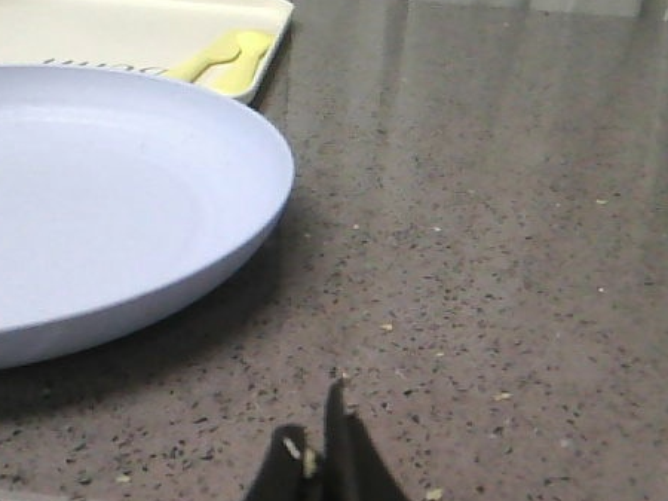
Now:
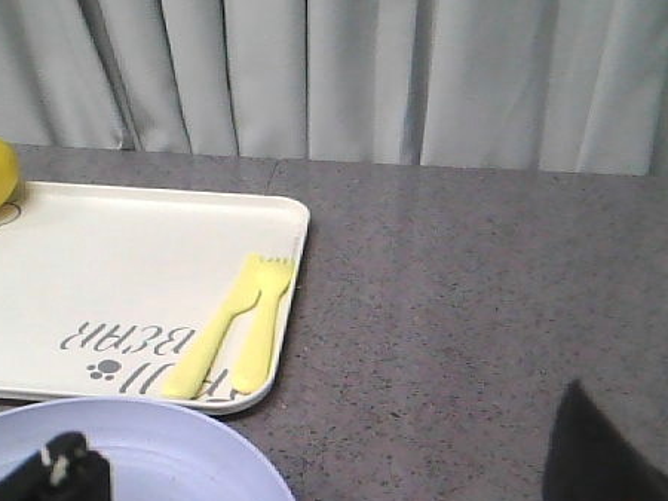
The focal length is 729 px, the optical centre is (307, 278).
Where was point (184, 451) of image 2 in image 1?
[154, 119]
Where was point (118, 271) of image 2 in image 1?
[88, 34]
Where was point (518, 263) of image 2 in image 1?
[508, 59]
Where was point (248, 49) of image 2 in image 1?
out of view
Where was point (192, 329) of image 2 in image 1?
[165, 68]
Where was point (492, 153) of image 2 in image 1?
out of view
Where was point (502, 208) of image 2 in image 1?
[491, 30]
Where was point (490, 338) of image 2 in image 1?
[479, 97]
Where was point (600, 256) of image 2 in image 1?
[591, 60]
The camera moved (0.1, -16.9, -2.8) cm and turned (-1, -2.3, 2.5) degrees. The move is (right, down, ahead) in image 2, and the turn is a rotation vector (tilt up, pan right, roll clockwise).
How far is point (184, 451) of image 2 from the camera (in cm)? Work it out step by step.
Same point in image 1: (154, 119)
Lens distortion: small
With the camera's turn undone = (154, 119) rotated by (1, 2.3, -2.5) degrees = (177, 113)
Shift in y = 113 - 451 = -338 px
Pixels from centre = 113 - 278 = -165 px
Depth = (focal length * move down - pixels from centre * move ahead) / shift = (729 * (-16.9) - (-165) * (-2.8)) / (-338) = (-12320.1 - 462) / (-338) = -12782.1 / (-338) = 37.8 cm
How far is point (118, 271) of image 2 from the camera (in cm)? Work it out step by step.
Same point in image 1: (88, 34)
Lens distortion: small
With the camera's turn undone = (88, 34) rotated by (1, 2.3, -2.5) degrees = (108, 32)
Shift in y = 32 - 271 = -239 px
Pixels from centre = 32 - 278 = -246 px
Depth = (focal length * move down - pixels from centre * move ahead) / shift = (729 * (-16.9) - (-246) * (-2.8)) / (-239) = (-12320.1 - 688.8) / (-239) = -13008.9 / (-239) = 54.4 cm
